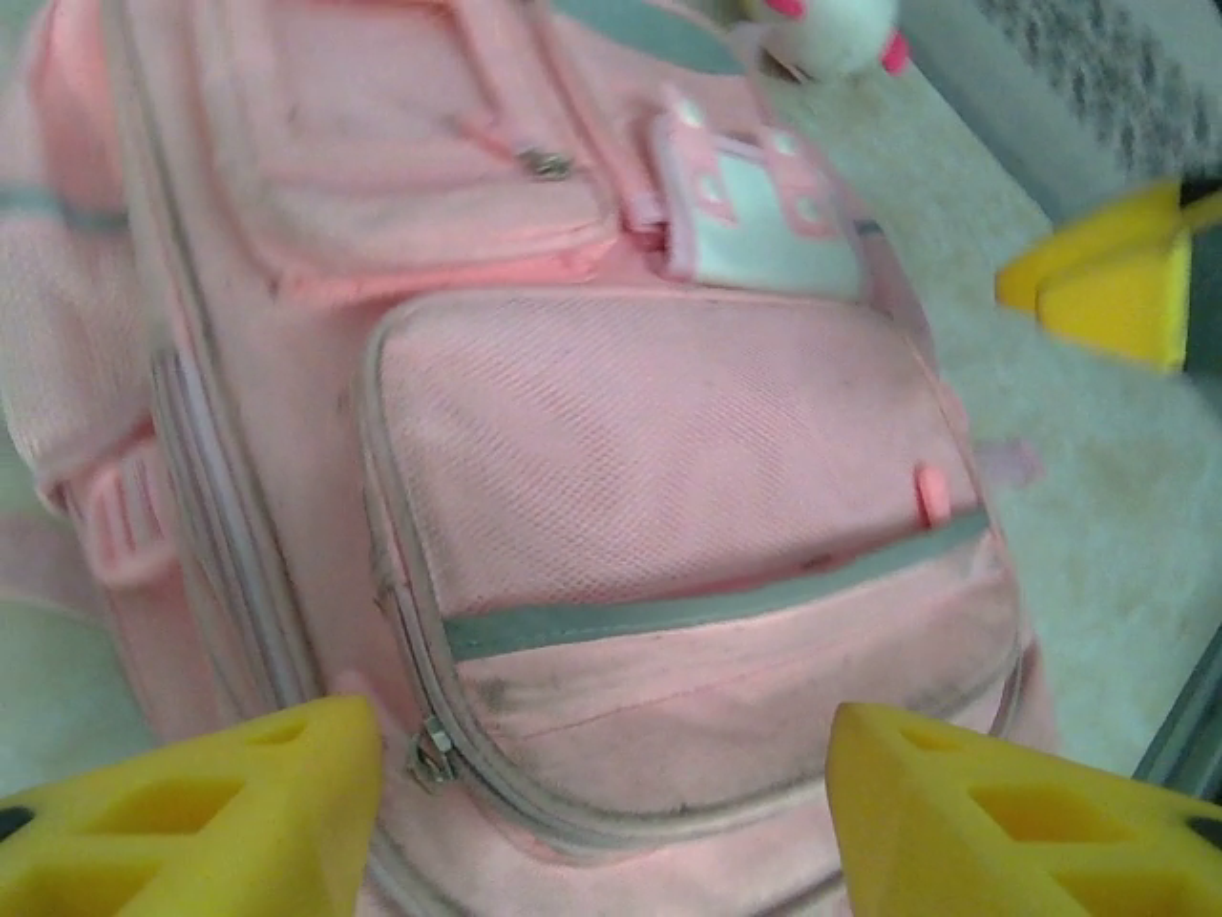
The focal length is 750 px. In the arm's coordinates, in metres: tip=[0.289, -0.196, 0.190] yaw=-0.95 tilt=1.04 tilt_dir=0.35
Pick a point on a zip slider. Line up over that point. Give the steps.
Zip slider: pixel (432, 755)
Going straight down, the gripper lands at: (463, 794)
Gap right in the picture ≈ -0.008 m
Gap up in the picture ≈ 0.007 m
Picture right, in the arm's axes = (cos(yaw), sin(yaw)) = (cos(-0.95), sin(-0.95)) = (0.582, -0.813)
Picture up, in the arm's axes = (-sin(yaw), cos(yaw)) = (0.813, 0.582)
Move = gap right · picture right + gap up · picture up = -0.008 · (0.582, -0.813) + 0.007 · (0.813, 0.582) = (0.001, 0.011) m
New position = tip + move = (0.289, -0.196) + (0.001, 0.011) = (0.290, -0.185) m
Length of the move = √(0.001² + 0.011²) = 0.011 m
Lined up before moving (within 0.02 m)? 0.011 < 0.02, so yes
